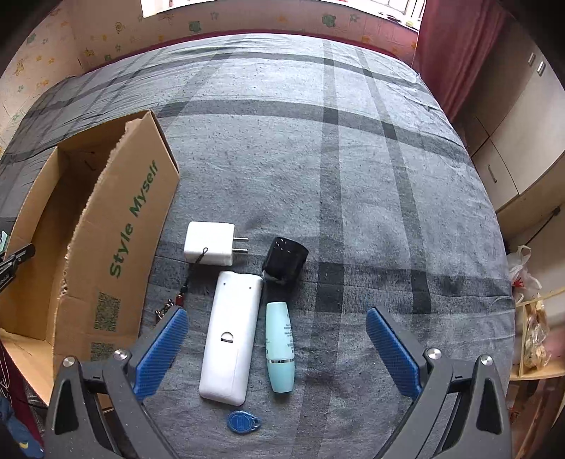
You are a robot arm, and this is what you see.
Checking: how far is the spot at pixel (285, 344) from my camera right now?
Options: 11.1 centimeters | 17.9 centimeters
17.9 centimeters

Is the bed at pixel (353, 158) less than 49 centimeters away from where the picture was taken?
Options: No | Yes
Yes

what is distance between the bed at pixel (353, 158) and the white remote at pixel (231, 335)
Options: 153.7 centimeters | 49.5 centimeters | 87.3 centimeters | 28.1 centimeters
28.1 centimeters

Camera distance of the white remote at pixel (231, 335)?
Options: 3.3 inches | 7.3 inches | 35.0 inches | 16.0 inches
7.3 inches

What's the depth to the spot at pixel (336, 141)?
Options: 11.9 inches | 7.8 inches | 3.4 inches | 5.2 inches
11.9 inches

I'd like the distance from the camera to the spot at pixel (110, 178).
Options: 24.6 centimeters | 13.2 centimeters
13.2 centimeters

